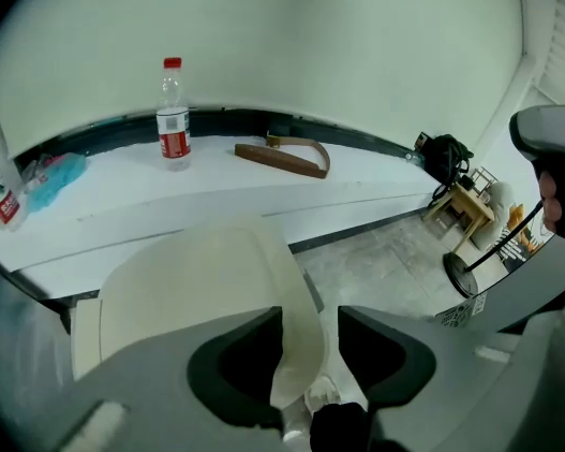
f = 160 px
**How far does the brown strap at (284, 157) lie from the point of view of this shot?
Options: 119.6 centimeters | 42.2 centimeters | 25.1 centimeters | 71.0 centimeters**
42.2 centimeters

**The point at (184, 136) and the point at (305, 143): which of them is farther from the lens?
Options: the point at (305, 143) | the point at (184, 136)**
the point at (305, 143)

**what depth is the point at (354, 276) at
Options: 69.6 centimeters | 115.9 centimeters**
69.6 centimeters

**Which has the larger distance to the camera, the point at (404, 198) or the point at (347, 172)?
Options: the point at (404, 198) | the point at (347, 172)**
the point at (404, 198)

**In this picture, how far from the camera is the white ledge at (368, 179)?
Options: 72.8 centimeters | 51.2 centimeters | 103.4 centimeters**
51.2 centimeters

**Which lies at a shorter distance from the camera: the point at (387, 130) or the point at (287, 95)?
Options: the point at (287, 95) | the point at (387, 130)**
the point at (287, 95)

**Report the point-to-point distance between the brown strap at (284, 157) and the point at (184, 136).
Options: 10.4 centimeters | 15.9 centimeters | 24.5 centimeters**
24.5 centimeters

**The point at (287, 95) and the white ledge at (368, 179): distance?
Options: 161.0 centimeters | 61.5 centimeters | 99.5 centimeters | 38.0 centimeters**
38.0 centimeters

